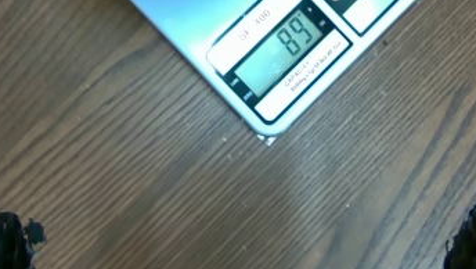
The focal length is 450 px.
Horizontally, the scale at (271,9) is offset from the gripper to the right.
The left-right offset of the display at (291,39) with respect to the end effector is 1.0 inches to the right.
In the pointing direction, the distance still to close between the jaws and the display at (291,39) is 6.6 inches.
